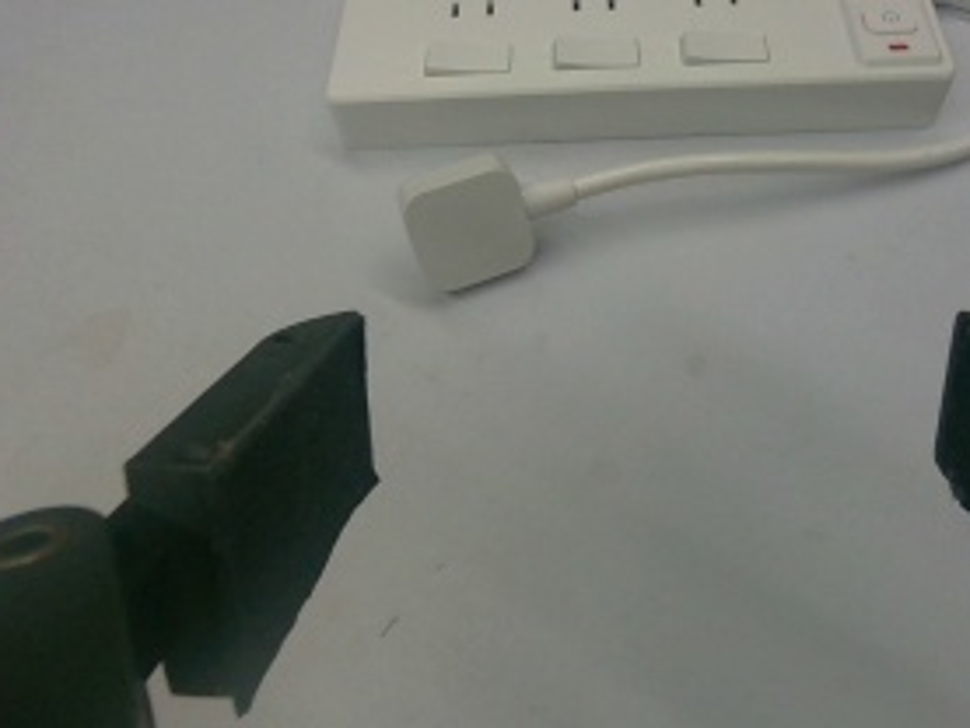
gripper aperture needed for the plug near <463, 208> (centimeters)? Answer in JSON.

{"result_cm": 3.5}

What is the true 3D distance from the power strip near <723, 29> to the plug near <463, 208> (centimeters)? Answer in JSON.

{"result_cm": 11.5}

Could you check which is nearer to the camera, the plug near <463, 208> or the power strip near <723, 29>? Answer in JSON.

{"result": "plug"}

